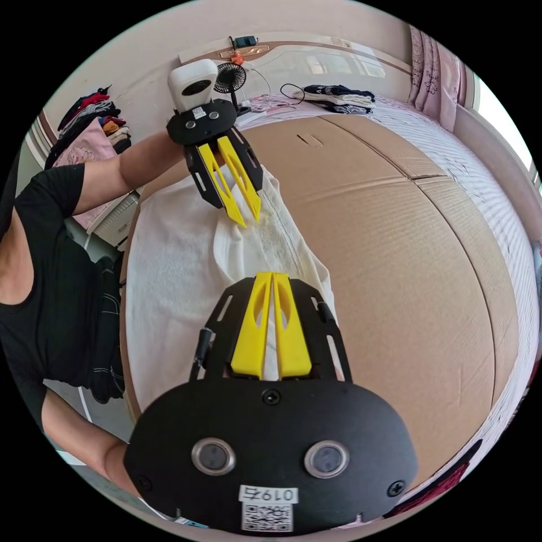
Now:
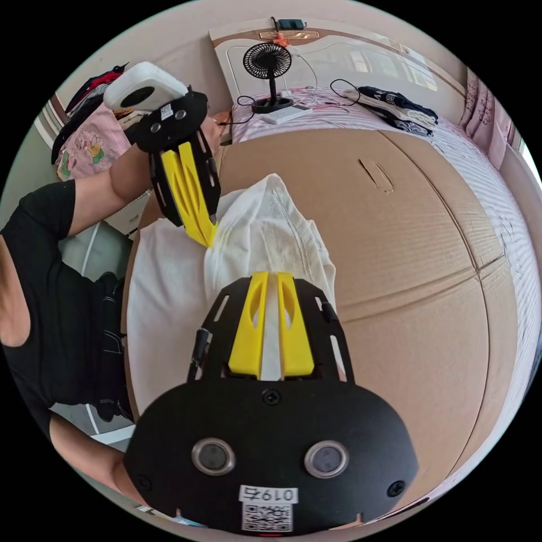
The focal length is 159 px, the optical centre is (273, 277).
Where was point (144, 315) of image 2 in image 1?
[144, 251]
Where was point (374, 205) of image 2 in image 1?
[307, 154]
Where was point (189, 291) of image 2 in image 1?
[182, 219]
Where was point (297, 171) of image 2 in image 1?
[254, 148]
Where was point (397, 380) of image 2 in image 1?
[351, 240]
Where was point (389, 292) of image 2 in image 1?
[322, 190]
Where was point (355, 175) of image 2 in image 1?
[294, 143]
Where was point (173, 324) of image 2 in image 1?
[169, 243]
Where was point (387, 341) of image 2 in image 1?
[329, 215]
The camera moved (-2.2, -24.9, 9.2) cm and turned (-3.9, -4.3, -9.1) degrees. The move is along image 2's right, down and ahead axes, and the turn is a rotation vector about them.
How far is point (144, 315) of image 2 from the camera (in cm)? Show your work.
Match in image 1: (144, 251)
Lens distortion: too large to triangulate
Depth ≈ 30.2 cm
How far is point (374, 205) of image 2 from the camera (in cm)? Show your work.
Match in image 1: (307, 154)
Lens distortion: too large to triangulate
Depth ≈ 30.7 cm
